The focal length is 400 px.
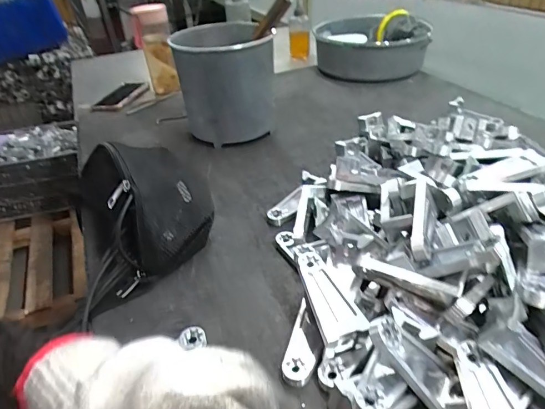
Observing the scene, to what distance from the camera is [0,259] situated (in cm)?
152.9

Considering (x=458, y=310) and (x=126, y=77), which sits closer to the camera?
(x=458, y=310)

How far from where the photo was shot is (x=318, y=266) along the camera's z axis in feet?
1.300

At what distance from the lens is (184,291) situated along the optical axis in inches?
17.58

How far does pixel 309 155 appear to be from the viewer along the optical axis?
0.678m

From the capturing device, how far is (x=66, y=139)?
5.461 feet

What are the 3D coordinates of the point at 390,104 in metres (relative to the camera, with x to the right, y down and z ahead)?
(0.253, -0.216, 0.862)

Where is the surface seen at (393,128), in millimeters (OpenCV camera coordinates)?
(184, -116, 607)

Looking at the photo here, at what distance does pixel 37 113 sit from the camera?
2.305m

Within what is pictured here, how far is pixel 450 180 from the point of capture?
44.2 cm

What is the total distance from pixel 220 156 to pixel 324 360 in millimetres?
424

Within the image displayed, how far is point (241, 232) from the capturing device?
52.9cm

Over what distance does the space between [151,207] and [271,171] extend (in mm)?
246

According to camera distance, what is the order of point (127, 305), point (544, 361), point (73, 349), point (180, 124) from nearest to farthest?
point (73, 349)
point (544, 361)
point (127, 305)
point (180, 124)

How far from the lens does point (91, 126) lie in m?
0.814

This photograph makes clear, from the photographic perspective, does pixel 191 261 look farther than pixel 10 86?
No

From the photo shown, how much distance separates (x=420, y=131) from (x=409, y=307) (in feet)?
1.020

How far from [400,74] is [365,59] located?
9.8 cm

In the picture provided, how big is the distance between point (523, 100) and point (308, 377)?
1.989 metres

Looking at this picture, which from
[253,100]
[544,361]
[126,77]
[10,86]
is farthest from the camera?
[10,86]

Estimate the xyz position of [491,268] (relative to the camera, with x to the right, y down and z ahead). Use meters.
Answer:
(0.206, 0.060, 0.378)

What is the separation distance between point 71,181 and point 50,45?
955 mm

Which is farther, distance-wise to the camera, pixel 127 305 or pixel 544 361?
pixel 127 305
